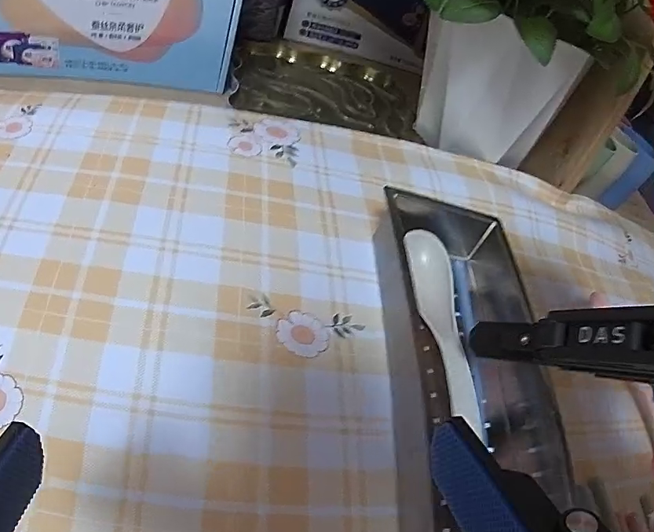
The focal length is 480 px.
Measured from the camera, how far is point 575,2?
0.295 metres

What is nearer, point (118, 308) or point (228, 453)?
point (228, 453)

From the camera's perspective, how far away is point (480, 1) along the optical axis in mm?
322

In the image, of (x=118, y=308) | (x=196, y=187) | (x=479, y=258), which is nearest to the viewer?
(x=118, y=308)

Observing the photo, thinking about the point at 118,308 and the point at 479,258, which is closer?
the point at 118,308

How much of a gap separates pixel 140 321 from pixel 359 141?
0.267 m

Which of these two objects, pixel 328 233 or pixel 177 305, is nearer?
pixel 177 305

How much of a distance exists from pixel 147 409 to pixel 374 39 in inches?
22.58

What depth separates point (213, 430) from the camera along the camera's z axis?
21.8 cm

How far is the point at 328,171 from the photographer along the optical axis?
1.254 ft

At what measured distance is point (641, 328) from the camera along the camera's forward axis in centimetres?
13.7

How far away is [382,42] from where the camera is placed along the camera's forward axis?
0.618 m

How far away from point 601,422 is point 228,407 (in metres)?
0.275

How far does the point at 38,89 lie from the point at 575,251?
0.554 metres

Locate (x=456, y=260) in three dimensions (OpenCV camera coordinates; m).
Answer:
(0.098, -0.005, 0.356)

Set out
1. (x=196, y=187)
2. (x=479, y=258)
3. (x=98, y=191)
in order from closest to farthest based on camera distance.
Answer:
(x=98, y=191), (x=196, y=187), (x=479, y=258)

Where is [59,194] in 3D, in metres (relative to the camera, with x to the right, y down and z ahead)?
(-0.173, -0.049, 0.279)

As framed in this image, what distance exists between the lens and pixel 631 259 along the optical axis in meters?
0.489

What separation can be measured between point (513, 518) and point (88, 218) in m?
0.281

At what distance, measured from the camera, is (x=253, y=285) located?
11.13 inches

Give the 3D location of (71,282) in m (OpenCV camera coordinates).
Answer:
(-0.141, 0.009, 0.241)

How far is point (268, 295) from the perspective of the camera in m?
0.281

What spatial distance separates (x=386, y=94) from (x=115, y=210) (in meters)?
0.398
